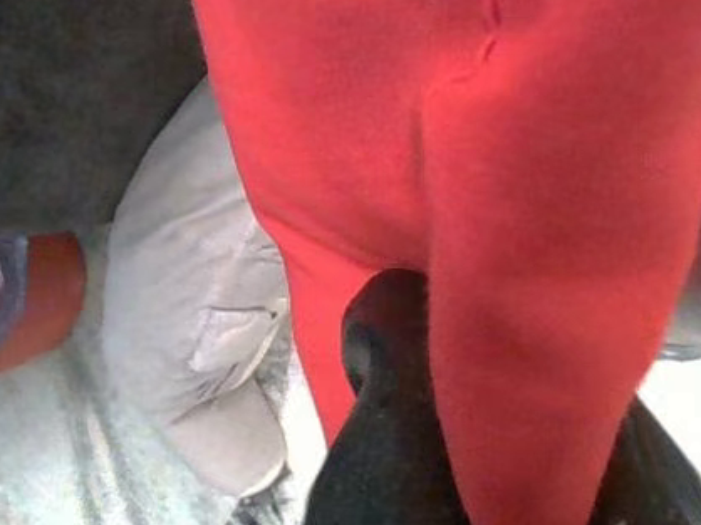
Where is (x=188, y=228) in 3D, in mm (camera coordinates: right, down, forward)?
(-111, -23, 484)

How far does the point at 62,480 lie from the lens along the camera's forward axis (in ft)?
2.612

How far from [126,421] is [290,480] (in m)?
0.197

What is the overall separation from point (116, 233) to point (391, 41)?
1.526 feet

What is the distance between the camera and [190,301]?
502 mm

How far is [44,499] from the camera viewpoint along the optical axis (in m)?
0.805

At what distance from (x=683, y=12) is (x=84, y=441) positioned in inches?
32.35

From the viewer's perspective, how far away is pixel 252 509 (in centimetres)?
72.6

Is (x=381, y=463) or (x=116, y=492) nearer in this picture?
(x=381, y=463)

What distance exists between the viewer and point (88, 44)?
0.381m

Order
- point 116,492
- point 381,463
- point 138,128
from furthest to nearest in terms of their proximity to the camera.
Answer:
point 116,492 > point 138,128 > point 381,463

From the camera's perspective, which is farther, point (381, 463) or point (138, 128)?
point (138, 128)

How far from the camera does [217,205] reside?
482 mm

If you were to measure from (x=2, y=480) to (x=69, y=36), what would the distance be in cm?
63.8

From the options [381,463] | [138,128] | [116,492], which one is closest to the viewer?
[381,463]

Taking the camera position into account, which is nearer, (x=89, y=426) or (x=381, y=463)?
(x=381, y=463)

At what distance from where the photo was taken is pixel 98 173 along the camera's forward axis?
463 mm

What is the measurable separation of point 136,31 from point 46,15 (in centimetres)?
6.6

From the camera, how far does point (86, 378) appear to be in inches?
30.60

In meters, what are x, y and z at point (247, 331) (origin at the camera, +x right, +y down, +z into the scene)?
(-0.079, 0.054, 0.540)

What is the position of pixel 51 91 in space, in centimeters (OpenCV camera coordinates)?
(-15.7, -9.0, 38.0)

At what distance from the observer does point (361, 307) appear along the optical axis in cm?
7.7

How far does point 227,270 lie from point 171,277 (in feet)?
0.124
